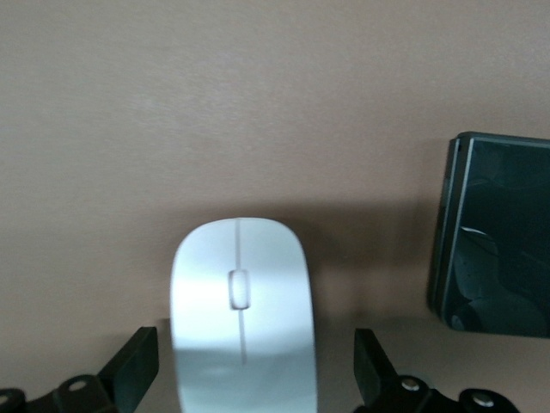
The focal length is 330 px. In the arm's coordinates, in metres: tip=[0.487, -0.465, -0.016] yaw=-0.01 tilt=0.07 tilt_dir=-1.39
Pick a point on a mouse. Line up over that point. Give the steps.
Mouse: at (241, 309)
Where the gripper would land: (256, 336)
Offset right in the image ≈ -0.004 m
Offset up in the image ≈ 0.027 m
Image right, in the arm's axes = (cos(yaw), sin(yaw)) = (cos(-0.01), sin(-0.01)) = (1.000, -0.010)
Image up, in the arm's axes = (-sin(yaw), cos(yaw)) = (0.010, 1.000)
Move = offset right · image right + offset up · image up = -0.004 · (1.000, -0.010) + 0.027 · (0.010, 1.000) = (-0.004, 0.027) m
Target = tip + move = (0.487, -0.465) + (-0.004, 0.027) = (0.483, -0.438) m
Length of the move = √((-0.004)² + 0.027²) = 0.027 m
Lined up already (within 0.02 m)? 0.027 ≥ 0.02, so no
